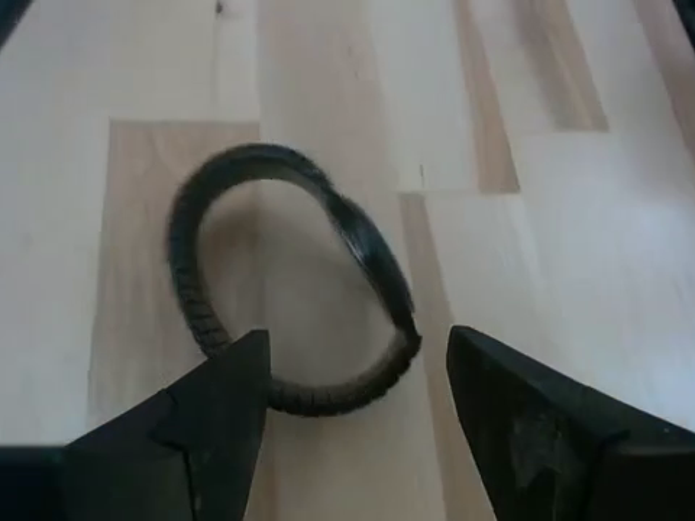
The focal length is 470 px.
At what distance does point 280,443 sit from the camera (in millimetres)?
121

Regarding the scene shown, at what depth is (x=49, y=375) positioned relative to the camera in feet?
0.376

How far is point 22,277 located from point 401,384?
4.25 inches

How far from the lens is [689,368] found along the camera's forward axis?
154 mm

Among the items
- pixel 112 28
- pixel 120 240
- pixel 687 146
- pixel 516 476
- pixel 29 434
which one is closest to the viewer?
pixel 516 476

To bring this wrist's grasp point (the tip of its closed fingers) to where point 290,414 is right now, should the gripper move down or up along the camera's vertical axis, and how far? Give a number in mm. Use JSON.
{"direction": "down", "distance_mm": 21}

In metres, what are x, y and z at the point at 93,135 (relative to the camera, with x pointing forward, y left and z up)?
(0.139, 0.078, 0.039)

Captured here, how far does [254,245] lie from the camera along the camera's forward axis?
5.43 inches

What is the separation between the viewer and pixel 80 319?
12.1 centimetres

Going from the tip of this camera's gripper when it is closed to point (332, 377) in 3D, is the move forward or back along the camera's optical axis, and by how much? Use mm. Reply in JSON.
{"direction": "forward", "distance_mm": 20}

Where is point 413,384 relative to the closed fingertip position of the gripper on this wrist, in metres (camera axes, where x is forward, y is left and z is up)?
(0.024, -0.015, -0.015)

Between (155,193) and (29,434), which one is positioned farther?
(155,193)

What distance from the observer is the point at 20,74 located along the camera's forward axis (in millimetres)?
142

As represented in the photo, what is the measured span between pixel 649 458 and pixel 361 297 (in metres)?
0.092

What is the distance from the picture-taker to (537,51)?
7.48 inches

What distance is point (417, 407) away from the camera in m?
0.132

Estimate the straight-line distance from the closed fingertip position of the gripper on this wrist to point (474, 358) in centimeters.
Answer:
2.7

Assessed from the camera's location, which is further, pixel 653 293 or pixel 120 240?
pixel 653 293

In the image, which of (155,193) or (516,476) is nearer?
(516,476)

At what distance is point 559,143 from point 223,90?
12.1cm

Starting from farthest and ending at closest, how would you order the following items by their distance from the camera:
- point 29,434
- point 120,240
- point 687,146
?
1. point 687,146
2. point 120,240
3. point 29,434

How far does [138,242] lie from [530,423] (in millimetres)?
109

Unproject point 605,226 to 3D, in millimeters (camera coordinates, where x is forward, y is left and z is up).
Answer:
(167, -89, 12)

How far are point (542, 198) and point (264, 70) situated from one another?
10.6 centimetres

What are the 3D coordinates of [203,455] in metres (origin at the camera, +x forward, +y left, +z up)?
(0.061, 0.019, -0.026)

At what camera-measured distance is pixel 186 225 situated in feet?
0.400

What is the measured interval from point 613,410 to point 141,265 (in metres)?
0.115
